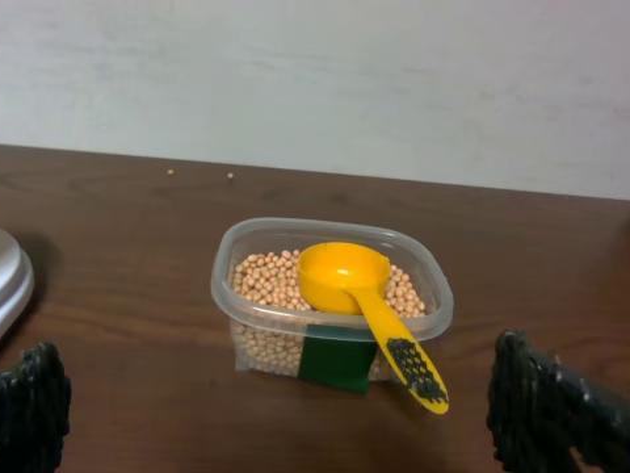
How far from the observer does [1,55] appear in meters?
0.495

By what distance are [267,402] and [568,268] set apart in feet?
1.246

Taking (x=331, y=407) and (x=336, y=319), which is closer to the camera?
(x=336, y=319)

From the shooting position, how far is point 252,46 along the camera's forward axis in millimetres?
529

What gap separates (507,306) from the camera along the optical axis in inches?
16.28

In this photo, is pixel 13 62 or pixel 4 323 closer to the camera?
pixel 4 323

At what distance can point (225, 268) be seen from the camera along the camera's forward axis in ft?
0.924

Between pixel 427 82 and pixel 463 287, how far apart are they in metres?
0.294

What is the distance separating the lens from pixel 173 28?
50.7 centimetres

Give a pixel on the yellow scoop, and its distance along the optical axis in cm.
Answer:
(343, 275), 31.4 cm

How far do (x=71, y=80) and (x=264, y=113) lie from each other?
10.07 inches

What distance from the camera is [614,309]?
1.433 feet

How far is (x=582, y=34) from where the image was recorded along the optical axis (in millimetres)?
571

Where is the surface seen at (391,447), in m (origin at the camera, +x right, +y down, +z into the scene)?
(0.047, 0.130, 0.269)

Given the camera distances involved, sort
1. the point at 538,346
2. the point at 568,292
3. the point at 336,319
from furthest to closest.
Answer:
the point at 568,292 → the point at 538,346 → the point at 336,319

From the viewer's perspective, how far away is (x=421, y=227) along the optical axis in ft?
1.727

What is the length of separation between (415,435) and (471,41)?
19.15 inches

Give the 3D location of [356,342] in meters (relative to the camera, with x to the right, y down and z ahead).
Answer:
(0.024, 0.064, 0.262)
